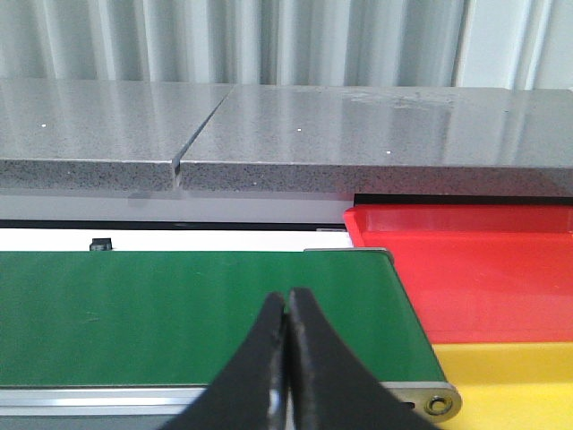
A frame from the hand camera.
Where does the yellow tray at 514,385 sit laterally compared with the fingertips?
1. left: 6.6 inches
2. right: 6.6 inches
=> 2
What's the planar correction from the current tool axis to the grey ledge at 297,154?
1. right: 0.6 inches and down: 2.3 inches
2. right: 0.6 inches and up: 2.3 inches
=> 1
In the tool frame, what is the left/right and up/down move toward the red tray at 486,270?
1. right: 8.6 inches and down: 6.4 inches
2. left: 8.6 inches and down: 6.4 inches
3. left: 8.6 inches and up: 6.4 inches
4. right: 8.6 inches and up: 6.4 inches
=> 1
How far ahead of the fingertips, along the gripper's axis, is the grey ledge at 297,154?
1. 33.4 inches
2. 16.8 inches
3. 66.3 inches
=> 2
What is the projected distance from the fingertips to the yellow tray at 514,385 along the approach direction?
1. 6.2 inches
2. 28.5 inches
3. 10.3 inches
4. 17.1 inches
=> 1
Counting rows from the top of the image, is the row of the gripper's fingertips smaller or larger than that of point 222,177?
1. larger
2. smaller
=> 1
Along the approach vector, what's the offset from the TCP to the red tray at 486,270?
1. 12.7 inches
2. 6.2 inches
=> 1
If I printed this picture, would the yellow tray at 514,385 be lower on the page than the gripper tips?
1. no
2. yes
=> 2
